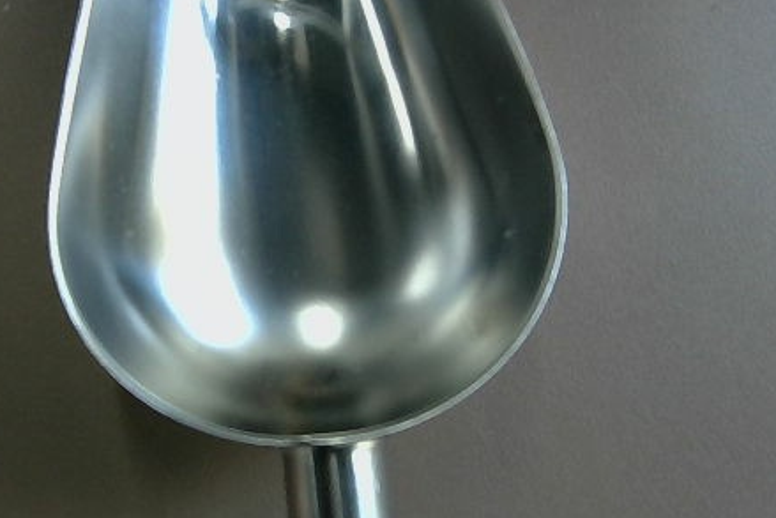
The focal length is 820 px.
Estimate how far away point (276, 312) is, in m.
0.166
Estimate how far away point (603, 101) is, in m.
0.196
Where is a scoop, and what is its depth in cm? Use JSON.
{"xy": [308, 177], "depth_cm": 17.4}
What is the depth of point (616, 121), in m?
0.195
